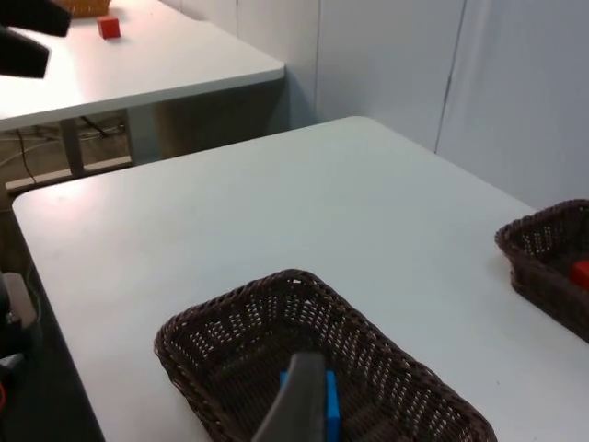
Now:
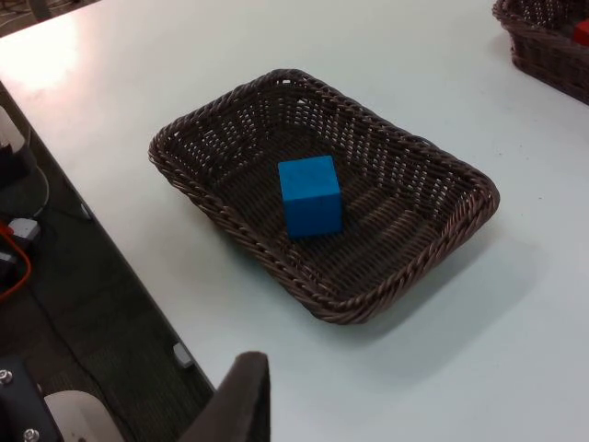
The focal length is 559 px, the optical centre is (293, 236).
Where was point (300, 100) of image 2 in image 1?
[307, 301]
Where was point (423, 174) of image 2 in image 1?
[423, 402]
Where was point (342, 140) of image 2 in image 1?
[344, 348]
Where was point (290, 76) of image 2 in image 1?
[301, 278]
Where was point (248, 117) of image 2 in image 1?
[255, 311]
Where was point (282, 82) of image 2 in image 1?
[292, 281]
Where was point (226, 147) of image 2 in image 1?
[230, 339]
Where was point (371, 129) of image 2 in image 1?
[374, 345]
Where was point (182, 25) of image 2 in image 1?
[205, 202]
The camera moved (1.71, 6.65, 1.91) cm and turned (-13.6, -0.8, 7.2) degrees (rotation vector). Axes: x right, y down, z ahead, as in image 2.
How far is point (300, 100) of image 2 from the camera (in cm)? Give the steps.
Match in image 1: (307, 301)
Lens distortion: small
Corrected for the turn = (307, 301) rotated by (13.6, 0.8, -7.2) degrees = (315, 165)
Parallax in y = 165 - 100 = 65 px
Pixels from centre = 165 - 236 = -71 px
Depth = (focal length * move down - pixels from centre * move ahead) / parallax = (559 * 6.65 - (-71) * 1.91) / 65 = (3717.35 - (-135.61)) / 65 = 3852.96 / 65 = 59.3 cm
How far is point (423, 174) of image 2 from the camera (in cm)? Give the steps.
Match in image 1: (423, 402)
Lens distortion: small
Corrected for the turn = (423, 402) rotated by (13.6, 0.8, -7.2) degrees = (437, 248)
Parallax in y = 248 - 174 = 74 px
Pixels from centre = 248 - 236 = 12 px
Depth = (focal length * move down - pixels from centre * move ahead) / parallax = (559 * 6.65 - 12 * 1.91) / 74 = (3717.35 - 22.92) / 74 = 3694.43 / 74 = 49.9 cm
